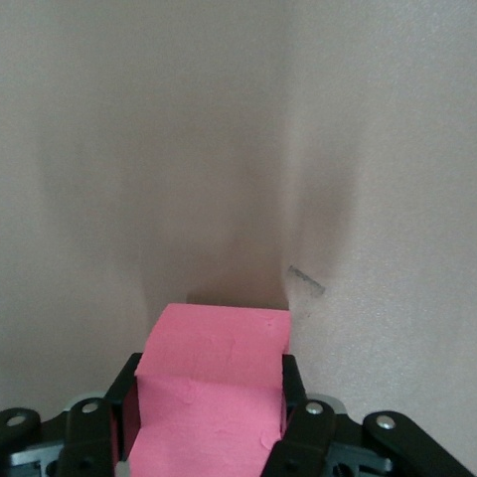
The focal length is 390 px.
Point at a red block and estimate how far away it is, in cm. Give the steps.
Location: (215, 389)
Opposite edges: (137, 389), (282, 395)
Size in pixels = sqrt((282 - 137)^2 + (395 - 389)^2) = 145 px
True size: about 4.9 cm
Distance = focal length * true size / size in pixels = 390 * 4.9 / 145 = 13.2 cm
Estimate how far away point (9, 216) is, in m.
0.198
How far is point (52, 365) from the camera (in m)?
0.215
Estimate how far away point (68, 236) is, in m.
0.195
